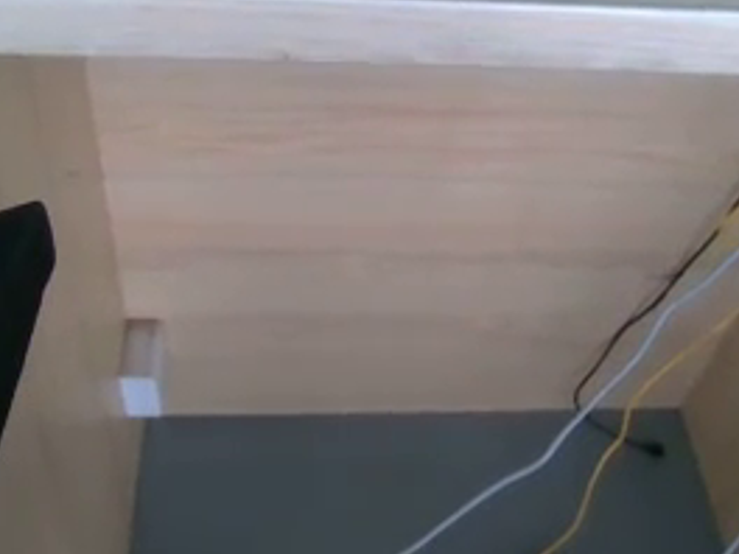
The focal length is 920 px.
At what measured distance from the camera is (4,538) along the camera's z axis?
0.577 meters

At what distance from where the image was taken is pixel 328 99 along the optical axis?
842 mm

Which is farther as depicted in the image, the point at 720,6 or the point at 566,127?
the point at 566,127

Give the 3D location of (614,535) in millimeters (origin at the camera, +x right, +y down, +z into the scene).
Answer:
(300, 323, 1157)

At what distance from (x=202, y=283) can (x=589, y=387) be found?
537 mm

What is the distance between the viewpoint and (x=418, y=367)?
1.174m

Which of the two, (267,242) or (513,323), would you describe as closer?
(267,242)

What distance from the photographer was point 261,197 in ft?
3.034

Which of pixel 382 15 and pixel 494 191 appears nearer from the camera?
pixel 382 15

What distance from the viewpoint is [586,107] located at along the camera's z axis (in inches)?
34.51

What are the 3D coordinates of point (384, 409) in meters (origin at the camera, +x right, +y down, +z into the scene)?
(0.015, 0.180, 1.235)

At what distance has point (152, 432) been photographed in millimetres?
1163

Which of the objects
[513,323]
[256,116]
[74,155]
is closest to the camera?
[74,155]

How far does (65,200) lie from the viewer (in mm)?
726

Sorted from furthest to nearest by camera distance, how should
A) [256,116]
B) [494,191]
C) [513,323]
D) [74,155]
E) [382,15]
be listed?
[513,323], [494,191], [256,116], [74,155], [382,15]

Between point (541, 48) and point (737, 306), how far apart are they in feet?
3.093

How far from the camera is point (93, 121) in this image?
822 millimetres

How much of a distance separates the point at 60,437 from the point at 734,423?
0.812 metres

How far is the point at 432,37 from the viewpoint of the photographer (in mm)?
249

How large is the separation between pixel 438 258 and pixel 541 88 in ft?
0.786

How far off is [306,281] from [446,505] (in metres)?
0.347

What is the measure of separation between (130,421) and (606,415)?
2.049 ft

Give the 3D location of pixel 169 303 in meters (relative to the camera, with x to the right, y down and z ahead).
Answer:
(-0.231, 0.032, 1.036)
